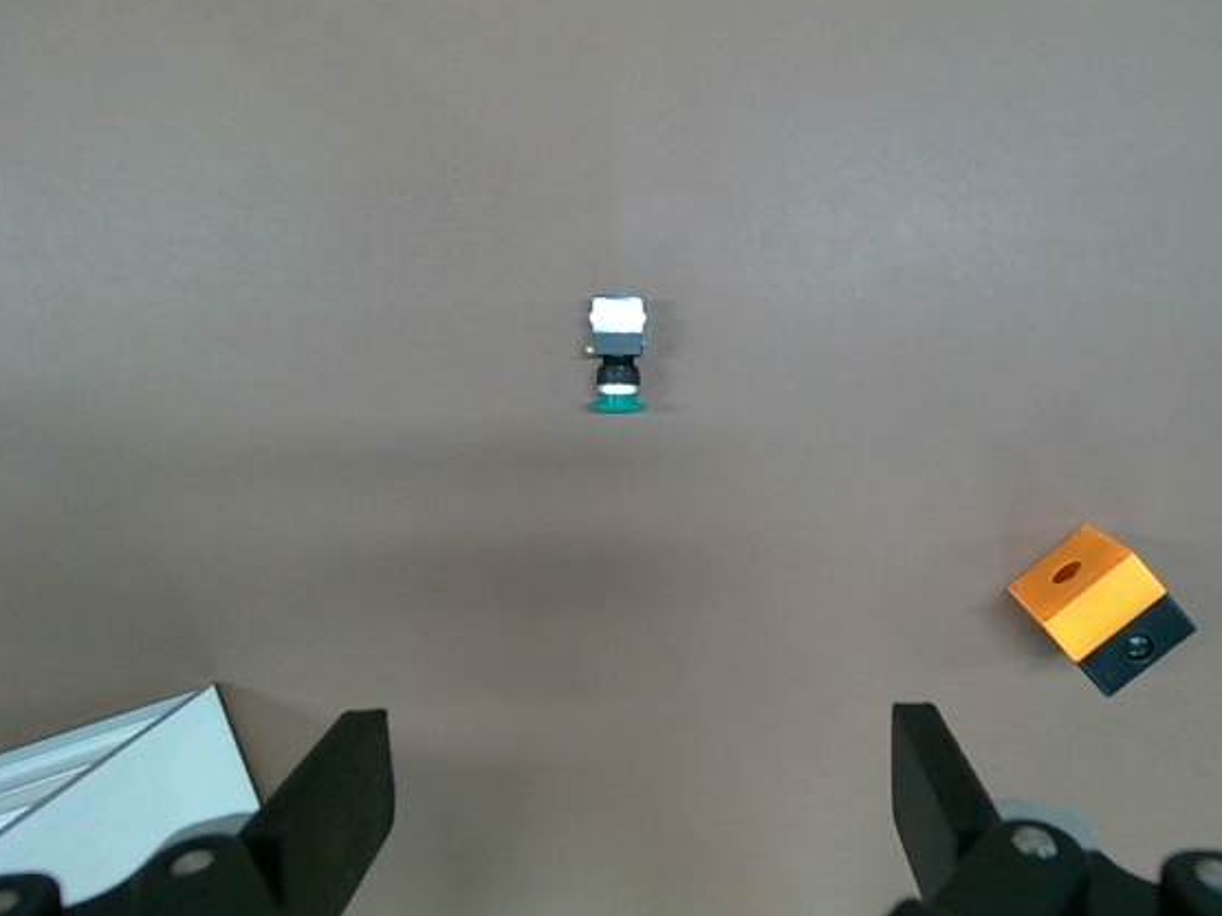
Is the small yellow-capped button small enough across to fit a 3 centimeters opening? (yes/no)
no
